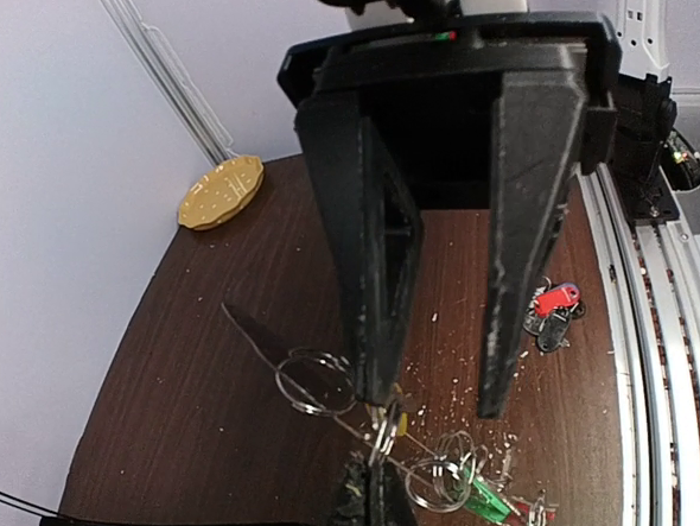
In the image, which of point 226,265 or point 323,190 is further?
point 226,265

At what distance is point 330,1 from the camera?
0.067 metres

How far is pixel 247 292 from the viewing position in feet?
1.785

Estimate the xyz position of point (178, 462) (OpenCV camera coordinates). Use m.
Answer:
(-0.207, 0.235, 0.406)

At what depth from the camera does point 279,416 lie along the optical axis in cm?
40.2

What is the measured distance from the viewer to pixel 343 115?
0.096 m

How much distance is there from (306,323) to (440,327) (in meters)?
0.161

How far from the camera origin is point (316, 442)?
36.8cm

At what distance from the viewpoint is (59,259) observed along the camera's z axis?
510mm

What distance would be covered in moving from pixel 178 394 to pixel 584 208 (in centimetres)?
56.4

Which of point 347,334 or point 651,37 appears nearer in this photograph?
point 347,334

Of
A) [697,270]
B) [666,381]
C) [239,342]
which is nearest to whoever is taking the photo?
[666,381]

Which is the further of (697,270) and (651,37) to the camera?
(697,270)

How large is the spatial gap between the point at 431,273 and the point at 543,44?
375mm

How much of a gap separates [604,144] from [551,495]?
28.5 cm

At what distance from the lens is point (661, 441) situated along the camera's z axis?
240mm

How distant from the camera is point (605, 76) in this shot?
0.276 ft

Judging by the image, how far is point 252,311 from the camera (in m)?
0.518

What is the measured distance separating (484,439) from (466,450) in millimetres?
18

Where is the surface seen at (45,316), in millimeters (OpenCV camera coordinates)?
(-460, 77, 479)

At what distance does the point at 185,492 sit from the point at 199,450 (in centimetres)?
5.4

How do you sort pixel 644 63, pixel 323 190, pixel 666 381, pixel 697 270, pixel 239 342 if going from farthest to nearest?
pixel 239 342 > pixel 697 270 > pixel 644 63 > pixel 666 381 > pixel 323 190

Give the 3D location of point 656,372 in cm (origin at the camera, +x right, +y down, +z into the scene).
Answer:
(27.5, 9.7, 27.6)
